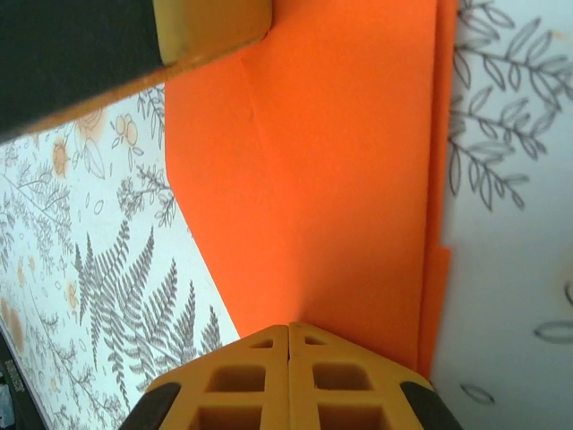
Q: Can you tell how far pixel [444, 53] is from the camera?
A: 6.3 centimeters
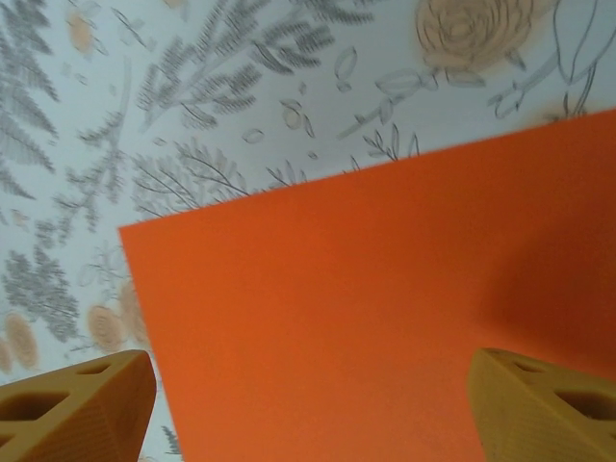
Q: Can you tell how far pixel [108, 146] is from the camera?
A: 17.0 centimeters
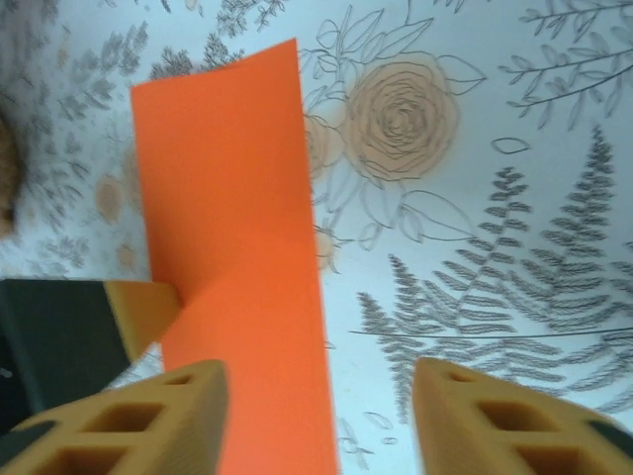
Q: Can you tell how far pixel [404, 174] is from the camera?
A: 12.8 centimeters
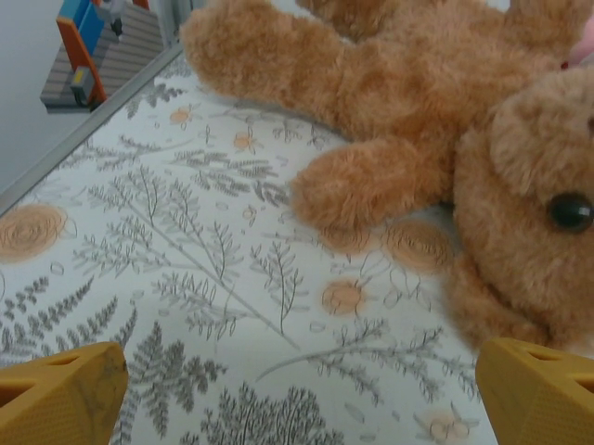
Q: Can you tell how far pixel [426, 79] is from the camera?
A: 19.0 centimeters
